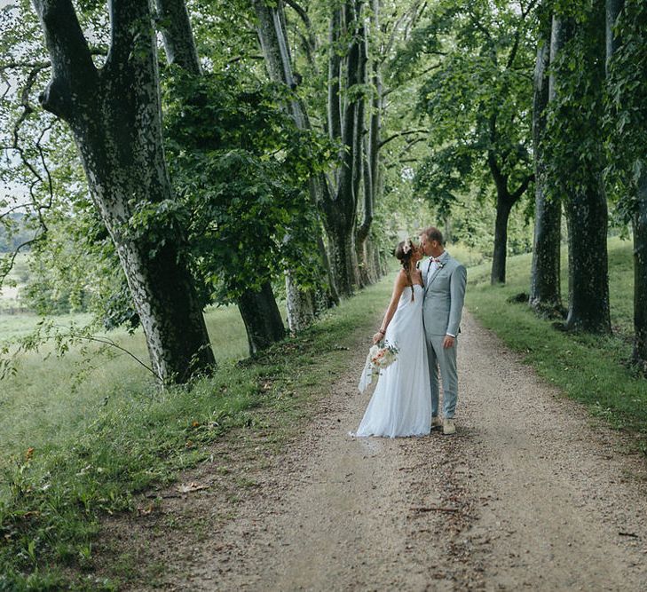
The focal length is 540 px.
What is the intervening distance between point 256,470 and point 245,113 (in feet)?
25.3

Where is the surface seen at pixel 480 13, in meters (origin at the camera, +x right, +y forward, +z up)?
(5.52, 19.16, 9.92)

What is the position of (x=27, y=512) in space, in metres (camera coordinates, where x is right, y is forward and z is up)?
(-2.40, 4.42, -1.76)

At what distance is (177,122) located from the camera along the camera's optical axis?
10.4 m

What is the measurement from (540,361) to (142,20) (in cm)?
840

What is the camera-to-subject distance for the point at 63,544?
395cm

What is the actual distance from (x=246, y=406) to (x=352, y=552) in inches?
146

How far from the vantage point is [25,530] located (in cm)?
421

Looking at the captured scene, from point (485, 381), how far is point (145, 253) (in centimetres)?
566

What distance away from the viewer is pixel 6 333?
26688 millimetres

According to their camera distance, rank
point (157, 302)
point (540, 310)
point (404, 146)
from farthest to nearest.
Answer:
1. point (404, 146)
2. point (540, 310)
3. point (157, 302)

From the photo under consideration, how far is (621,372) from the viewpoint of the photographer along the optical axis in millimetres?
8703

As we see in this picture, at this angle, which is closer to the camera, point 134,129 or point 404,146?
point 134,129

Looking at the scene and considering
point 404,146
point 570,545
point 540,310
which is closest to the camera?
point 570,545

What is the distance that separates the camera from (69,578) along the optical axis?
3635mm

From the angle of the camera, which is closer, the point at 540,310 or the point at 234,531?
the point at 234,531

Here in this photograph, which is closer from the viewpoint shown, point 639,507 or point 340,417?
point 639,507

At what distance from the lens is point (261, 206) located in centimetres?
880

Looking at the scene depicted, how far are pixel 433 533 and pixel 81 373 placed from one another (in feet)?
26.7

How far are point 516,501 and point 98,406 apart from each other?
29.8ft

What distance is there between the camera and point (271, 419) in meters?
6.90

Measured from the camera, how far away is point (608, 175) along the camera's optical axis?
318 inches

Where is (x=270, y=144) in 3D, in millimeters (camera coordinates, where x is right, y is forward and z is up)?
(-1134, 11609, 3233)
